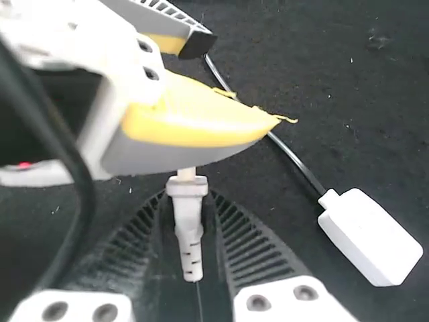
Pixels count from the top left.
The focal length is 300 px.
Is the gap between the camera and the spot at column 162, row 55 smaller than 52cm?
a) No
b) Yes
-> b
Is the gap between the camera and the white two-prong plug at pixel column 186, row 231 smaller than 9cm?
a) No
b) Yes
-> a
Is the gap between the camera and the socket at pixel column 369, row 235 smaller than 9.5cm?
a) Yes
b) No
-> b
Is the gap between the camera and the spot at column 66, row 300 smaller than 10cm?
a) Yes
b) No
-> a
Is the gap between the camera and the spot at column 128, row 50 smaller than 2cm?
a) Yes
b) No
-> b
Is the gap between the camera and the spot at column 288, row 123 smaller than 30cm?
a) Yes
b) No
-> a
